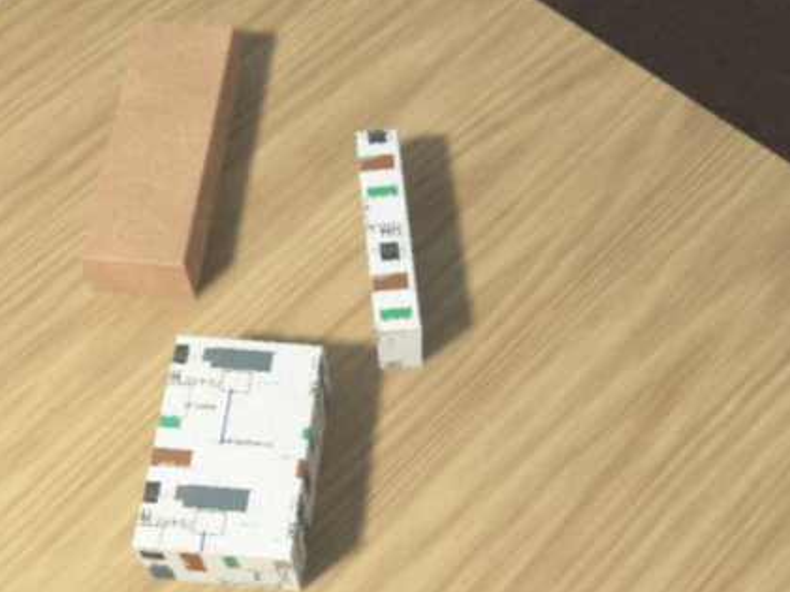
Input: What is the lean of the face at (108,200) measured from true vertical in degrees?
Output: 90 deg
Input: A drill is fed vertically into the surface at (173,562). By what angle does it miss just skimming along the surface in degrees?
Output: 0 deg
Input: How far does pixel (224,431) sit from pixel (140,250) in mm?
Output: 98 millimetres
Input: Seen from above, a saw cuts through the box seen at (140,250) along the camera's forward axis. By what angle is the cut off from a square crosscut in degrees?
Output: 84 deg
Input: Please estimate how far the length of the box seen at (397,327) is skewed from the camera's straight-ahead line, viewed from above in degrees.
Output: 3 deg
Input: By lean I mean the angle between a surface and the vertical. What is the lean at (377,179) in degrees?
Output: 90 deg
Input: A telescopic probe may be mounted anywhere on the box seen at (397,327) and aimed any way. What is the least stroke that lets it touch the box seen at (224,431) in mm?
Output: 22 millimetres
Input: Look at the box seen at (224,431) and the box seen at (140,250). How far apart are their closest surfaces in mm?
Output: 39 millimetres
